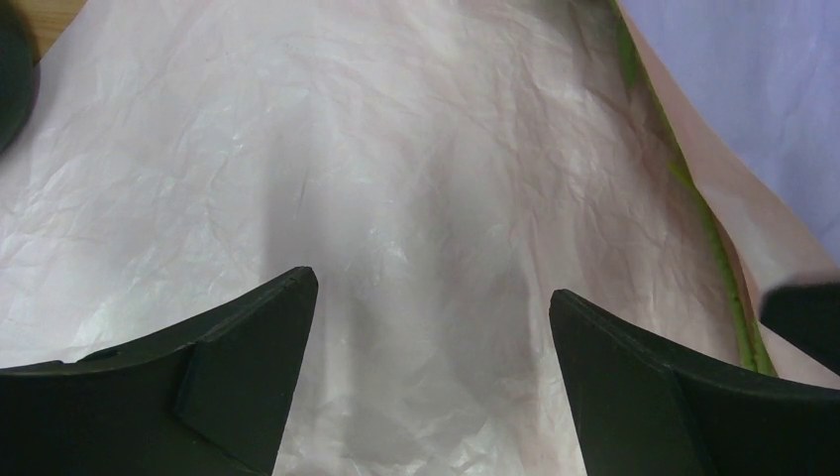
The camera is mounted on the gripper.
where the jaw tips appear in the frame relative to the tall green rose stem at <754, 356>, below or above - above
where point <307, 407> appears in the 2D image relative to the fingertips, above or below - below
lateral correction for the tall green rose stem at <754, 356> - right
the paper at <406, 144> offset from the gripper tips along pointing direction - 6 centimetres
